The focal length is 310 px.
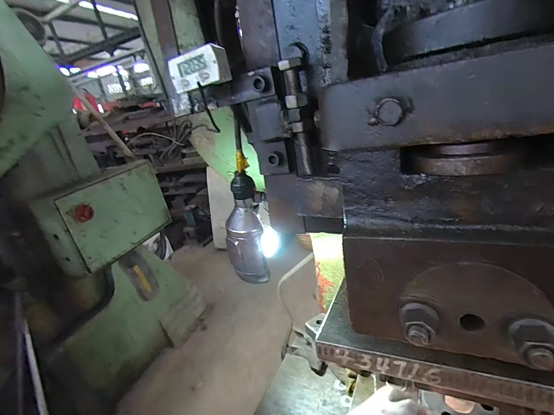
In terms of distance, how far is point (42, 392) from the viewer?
134.6cm

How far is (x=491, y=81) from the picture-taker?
0.20 meters

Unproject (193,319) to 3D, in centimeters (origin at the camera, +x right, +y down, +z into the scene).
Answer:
(-60.4, 80.9, 225.3)

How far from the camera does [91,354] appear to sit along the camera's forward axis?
1.53 metres

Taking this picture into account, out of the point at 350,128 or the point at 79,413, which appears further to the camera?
the point at 79,413

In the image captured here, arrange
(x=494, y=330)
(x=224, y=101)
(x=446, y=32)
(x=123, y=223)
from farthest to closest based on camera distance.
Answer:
(x=123, y=223), (x=224, y=101), (x=494, y=330), (x=446, y=32)

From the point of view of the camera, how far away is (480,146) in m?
0.24

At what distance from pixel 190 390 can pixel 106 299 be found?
25.73 inches

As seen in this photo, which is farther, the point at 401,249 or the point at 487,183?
the point at 401,249

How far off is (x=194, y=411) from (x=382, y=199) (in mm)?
1785

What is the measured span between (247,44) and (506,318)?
38.0 centimetres

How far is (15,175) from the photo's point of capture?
116.4cm

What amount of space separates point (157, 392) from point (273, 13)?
190.4 cm

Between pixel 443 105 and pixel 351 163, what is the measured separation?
0.08 m

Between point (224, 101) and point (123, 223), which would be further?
point (123, 223)

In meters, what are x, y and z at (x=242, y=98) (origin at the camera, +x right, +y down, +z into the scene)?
(-0.042, -0.134, 0.382)

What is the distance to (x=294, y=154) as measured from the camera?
15.61 inches

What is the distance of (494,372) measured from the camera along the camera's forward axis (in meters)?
0.27

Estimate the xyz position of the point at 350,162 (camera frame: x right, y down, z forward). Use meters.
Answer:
(0.064, -0.039, 0.272)

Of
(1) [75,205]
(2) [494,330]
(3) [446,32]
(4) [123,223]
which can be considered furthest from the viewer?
(4) [123,223]

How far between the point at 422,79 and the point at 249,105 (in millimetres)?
220

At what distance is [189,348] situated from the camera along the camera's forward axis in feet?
6.48

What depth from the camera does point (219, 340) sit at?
6.562 feet
